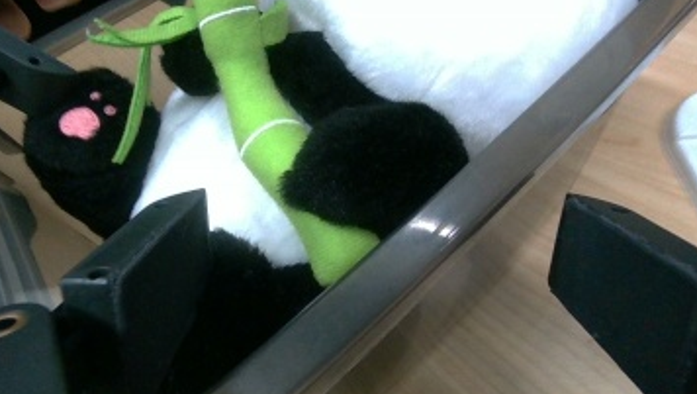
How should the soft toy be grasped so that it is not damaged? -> Gently, by its padded body
Checking: how far is the panda located at column 433, row 69 from my camera right now? Answer in mm. Number only. -> 123
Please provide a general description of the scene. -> A black and white plush panda with a green bamboo-like stalk lies in a container with a shiny, greyish rim. Dark gripper parts are visible at the edges of the view, and a light wood-grain surface lies beneath.
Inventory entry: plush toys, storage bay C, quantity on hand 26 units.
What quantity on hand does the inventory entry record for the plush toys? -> The inventory entry records 26 units on hand.
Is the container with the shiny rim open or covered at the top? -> Open at the top
